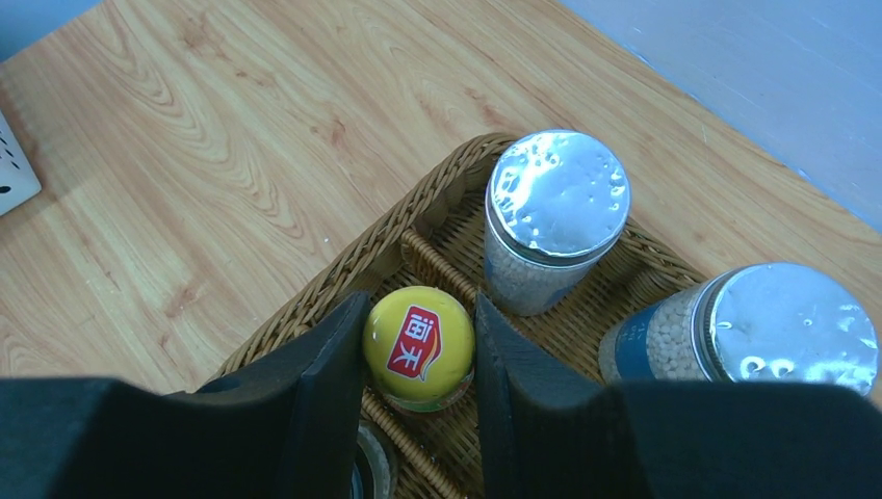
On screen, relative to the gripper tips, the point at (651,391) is lower.
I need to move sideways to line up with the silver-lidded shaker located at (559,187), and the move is 2.2 inches to the right.
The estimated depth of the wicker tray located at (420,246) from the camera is 10.9 inches.
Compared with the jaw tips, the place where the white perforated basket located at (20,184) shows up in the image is higher.
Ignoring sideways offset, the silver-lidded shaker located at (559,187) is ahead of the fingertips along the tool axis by 2.1 inches.
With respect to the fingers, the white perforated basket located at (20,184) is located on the left.
